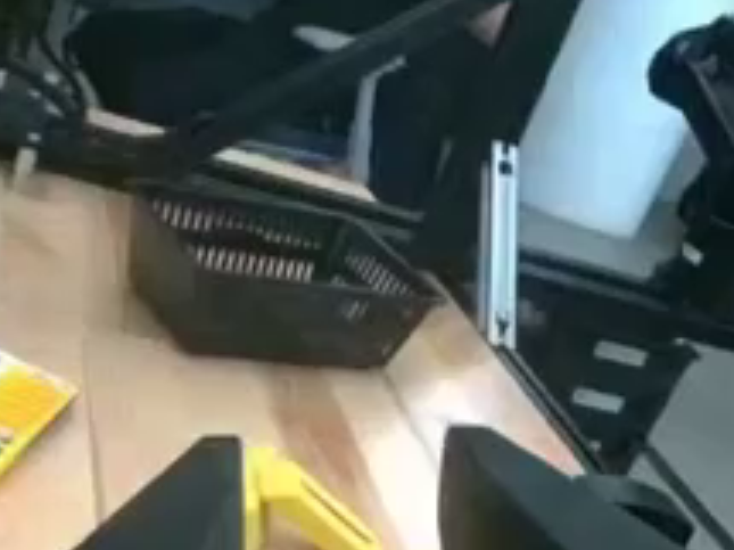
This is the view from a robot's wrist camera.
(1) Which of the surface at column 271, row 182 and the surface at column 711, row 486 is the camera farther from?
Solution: surface at column 711, row 486
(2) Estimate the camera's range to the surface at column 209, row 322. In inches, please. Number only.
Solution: 21.6
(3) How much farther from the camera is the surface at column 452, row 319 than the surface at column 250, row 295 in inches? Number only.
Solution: 8.5
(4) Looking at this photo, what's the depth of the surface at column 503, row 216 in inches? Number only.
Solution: 30.9
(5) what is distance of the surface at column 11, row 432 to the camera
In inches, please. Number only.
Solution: 16.1
